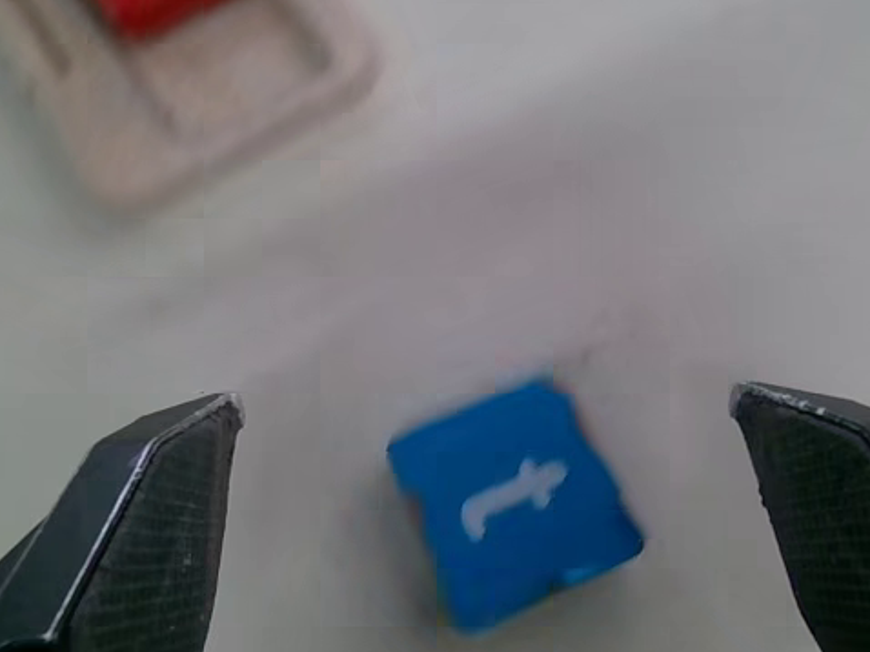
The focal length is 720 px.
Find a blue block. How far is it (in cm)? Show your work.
Position in the image: (523, 518)
Edges: (465, 410), (553, 590)
Size in the image = sqrt((553 - 465)**2 + (590 - 410)**2) = 200 px
True size ~ 2.9 cm
Distance from the camera = focal length * true size / size in the image = 720 * 2.9 / 200 = 10.4 cm
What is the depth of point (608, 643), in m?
0.10
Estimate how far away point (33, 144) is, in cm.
14.0
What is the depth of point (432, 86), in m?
0.14
